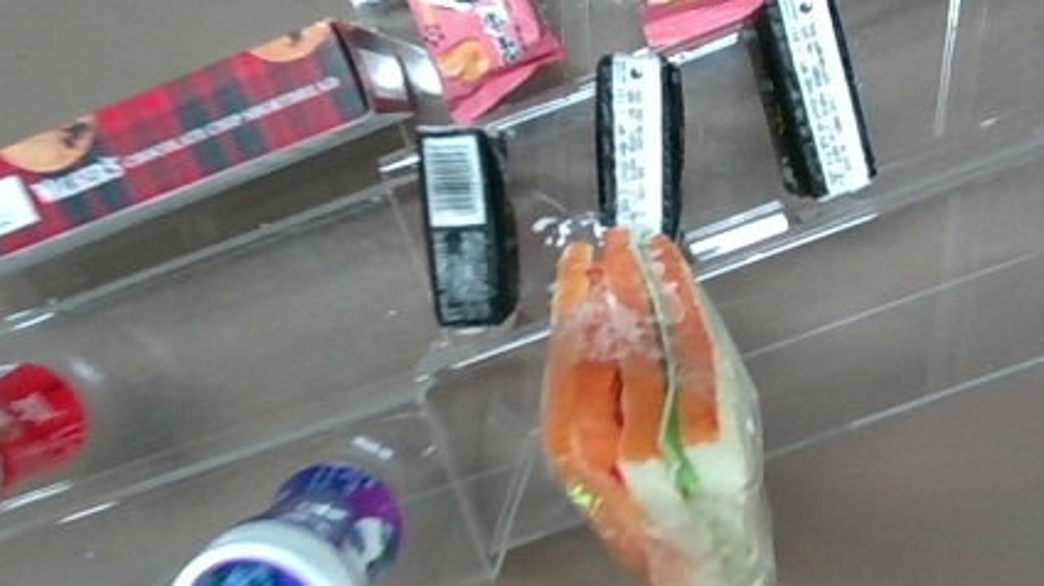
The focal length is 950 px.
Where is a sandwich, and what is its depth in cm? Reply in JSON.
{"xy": [658, 432], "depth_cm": 25.3}
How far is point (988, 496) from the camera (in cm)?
50.8
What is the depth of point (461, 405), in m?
0.368
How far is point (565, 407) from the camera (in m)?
0.266
